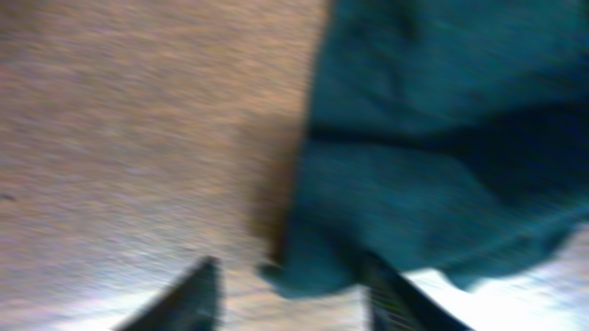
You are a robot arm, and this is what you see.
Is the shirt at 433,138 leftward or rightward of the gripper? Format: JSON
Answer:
{"result": "right"}
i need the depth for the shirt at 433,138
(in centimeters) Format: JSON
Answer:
{"result_cm": 10.8}
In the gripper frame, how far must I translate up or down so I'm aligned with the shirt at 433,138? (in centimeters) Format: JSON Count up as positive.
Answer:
{"up_cm": 3.4}
